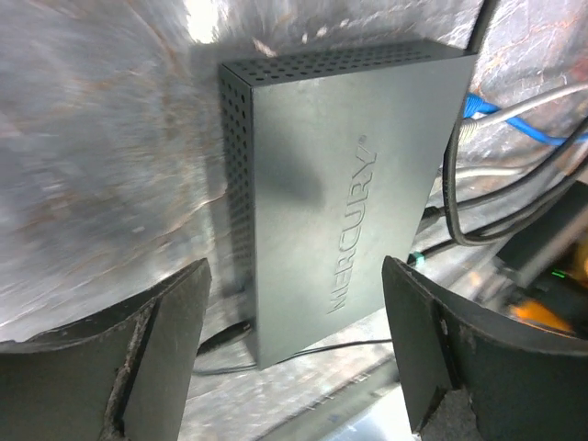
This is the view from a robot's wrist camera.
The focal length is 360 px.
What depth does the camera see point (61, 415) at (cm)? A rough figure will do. Roughly 6 cm.
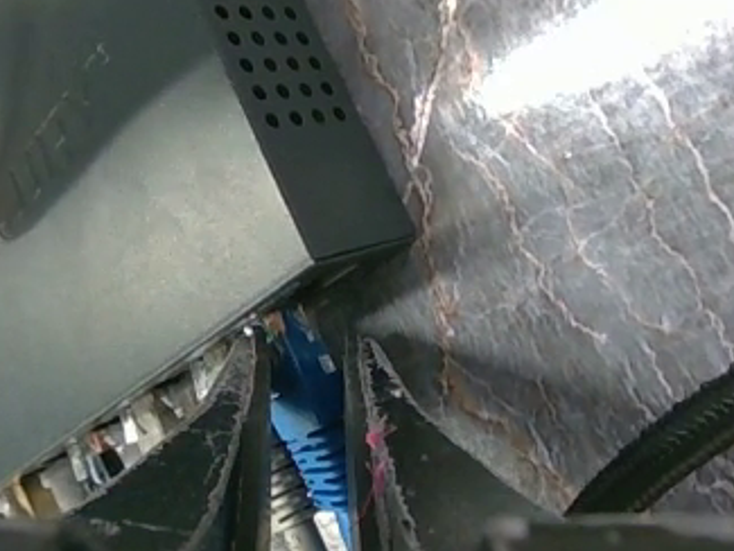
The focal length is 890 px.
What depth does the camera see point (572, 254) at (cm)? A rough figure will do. Roughly 13 cm.
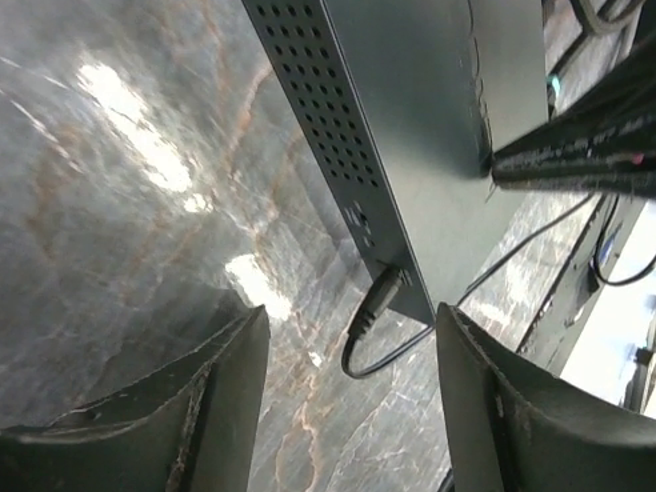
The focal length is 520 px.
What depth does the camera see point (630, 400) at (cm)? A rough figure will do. Roughly 92 cm.
